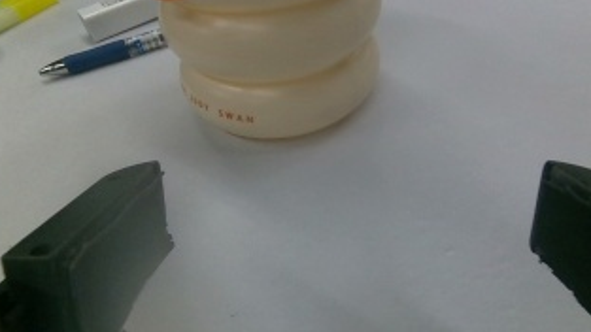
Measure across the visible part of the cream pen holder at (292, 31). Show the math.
Actual size ≈ 8.9 cm
Edge pixels: (163, 31), (372, 31)
Size in pixels = 372 - 163 = 209 px
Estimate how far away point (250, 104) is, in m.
0.18
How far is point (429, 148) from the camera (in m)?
0.19
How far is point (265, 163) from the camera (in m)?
0.19
